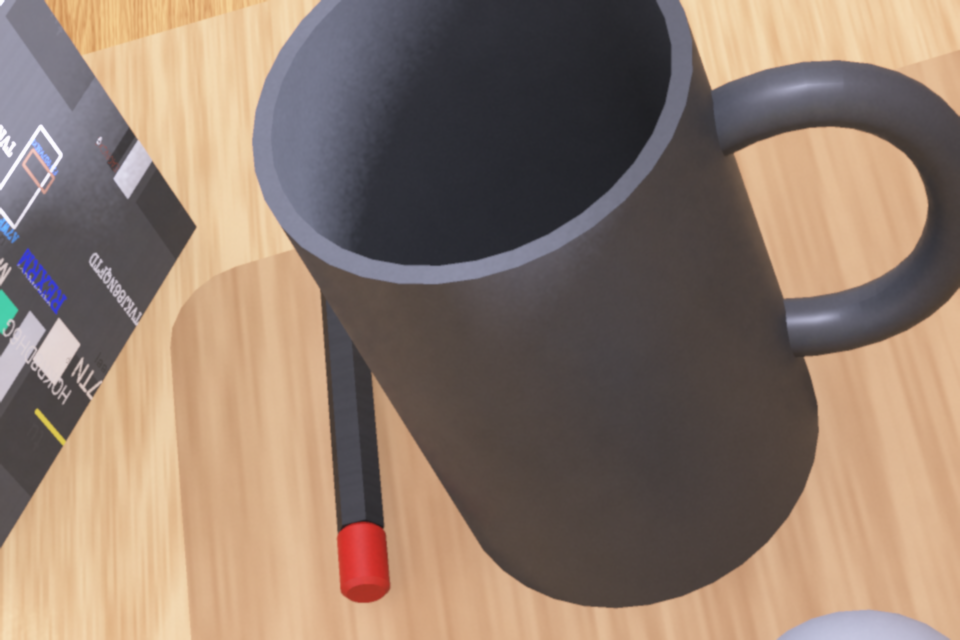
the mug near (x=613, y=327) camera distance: 13.6 in
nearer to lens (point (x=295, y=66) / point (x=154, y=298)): Point (x=295, y=66)
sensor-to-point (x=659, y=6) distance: 13.6 in
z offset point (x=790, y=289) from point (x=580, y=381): 3.3 in
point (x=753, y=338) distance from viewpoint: 14.8 in
